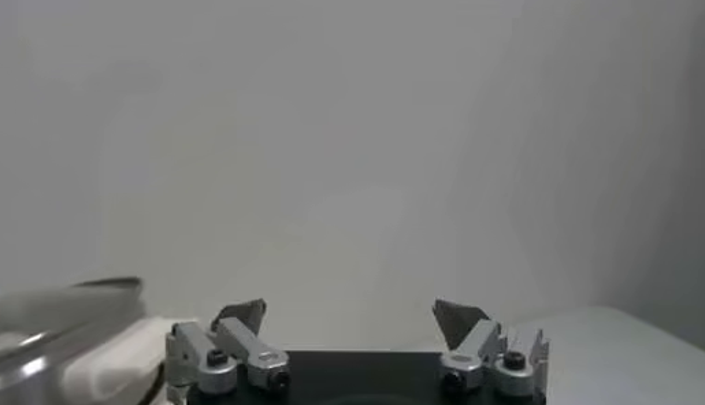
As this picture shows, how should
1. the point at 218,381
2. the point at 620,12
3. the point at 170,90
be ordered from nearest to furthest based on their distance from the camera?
the point at 218,381 < the point at 170,90 < the point at 620,12

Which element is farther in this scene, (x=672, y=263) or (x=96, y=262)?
(x=672, y=263)

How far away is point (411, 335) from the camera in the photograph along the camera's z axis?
0.643 meters

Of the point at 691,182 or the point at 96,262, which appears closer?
the point at 96,262

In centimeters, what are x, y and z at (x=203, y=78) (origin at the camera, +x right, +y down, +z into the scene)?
(-19.0, -15.7, 56.0)

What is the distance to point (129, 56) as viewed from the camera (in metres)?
0.539

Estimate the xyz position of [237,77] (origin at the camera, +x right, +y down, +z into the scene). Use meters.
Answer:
(-0.148, -0.161, 0.568)

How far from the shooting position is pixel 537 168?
0.646 meters

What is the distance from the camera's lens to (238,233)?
0.591m

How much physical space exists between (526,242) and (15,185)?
2.233 feet

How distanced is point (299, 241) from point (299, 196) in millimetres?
63

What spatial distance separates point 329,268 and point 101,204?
308 millimetres

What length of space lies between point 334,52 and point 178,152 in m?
0.242

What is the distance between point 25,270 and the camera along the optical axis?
54.3cm

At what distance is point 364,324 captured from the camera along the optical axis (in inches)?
24.95

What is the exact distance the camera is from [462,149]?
63.7 cm

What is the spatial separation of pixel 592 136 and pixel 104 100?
65.6 cm

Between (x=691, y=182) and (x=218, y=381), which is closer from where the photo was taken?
(x=218, y=381)

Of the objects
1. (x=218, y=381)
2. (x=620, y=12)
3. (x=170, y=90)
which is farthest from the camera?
(x=620, y=12)

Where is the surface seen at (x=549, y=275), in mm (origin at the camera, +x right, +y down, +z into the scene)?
(283, 105, 659)

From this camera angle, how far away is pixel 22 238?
0.539 m

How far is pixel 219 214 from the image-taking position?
582 millimetres

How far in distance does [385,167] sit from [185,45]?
304 millimetres
